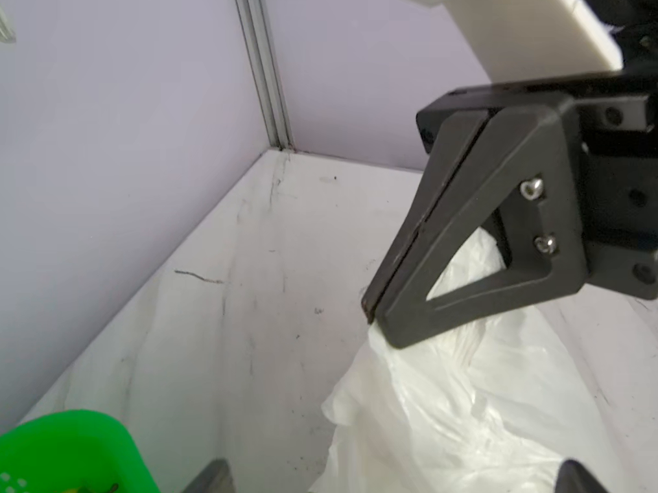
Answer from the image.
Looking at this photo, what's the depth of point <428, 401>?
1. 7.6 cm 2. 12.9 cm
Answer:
2
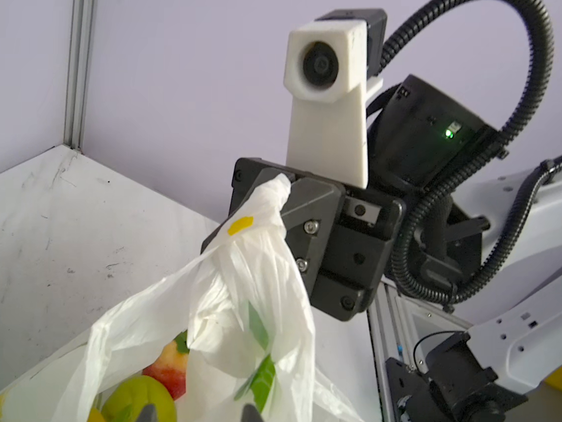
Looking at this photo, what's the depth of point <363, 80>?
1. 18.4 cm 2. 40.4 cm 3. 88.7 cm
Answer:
1
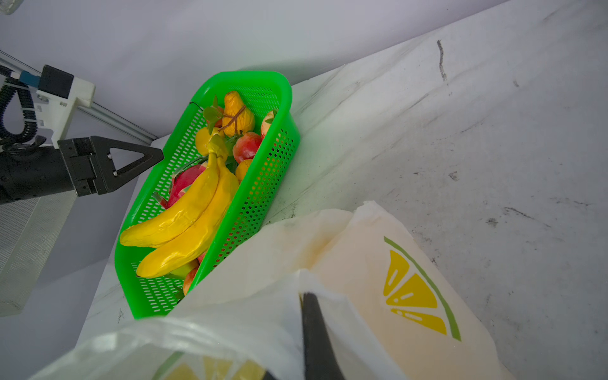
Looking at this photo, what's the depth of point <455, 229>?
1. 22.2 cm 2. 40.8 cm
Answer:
1
